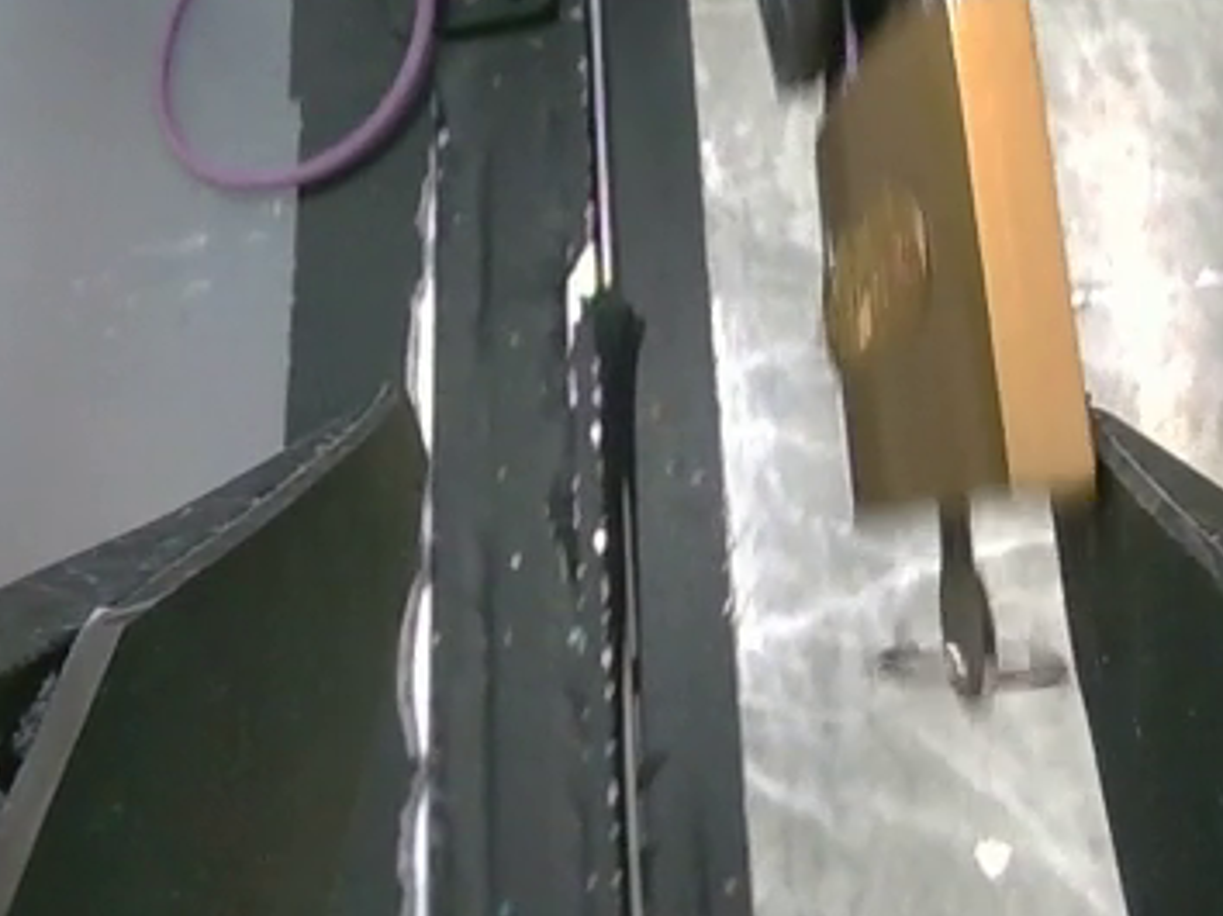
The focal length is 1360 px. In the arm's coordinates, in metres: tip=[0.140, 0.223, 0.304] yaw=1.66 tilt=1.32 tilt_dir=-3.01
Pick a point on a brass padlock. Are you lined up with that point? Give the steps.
Brass padlock: pixel (948, 305)
Spot straight below the gripper: (928, 741)
Offset right in the image ≈ 0.026 m
Offset up in the image ≈ 0.006 m
Image right, in the arm's axes = (cos(yaw), sin(yaw)) = (cos(1.66), sin(1.66)) = (-0.089, 0.996)
Image up, in the arm's axes = (-sin(yaw), cos(yaw)) = (-0.996, -0.089)
Move = offset right · image right + offset up · image up = 0.026 · (-0.089, 0.996) + 0.006 · (-0.996, -0.089) = (-0.008, 0.025) m
Target = tip + move = (0.140, 0.223) + (-0.008, 0.025) = (0.132, 0.248) m
Distance to move = √((-0.008)² + 0.025²) = 0.026 m
Lined up (within 0.02 m)? 0.026 ≥ 0.02, so no
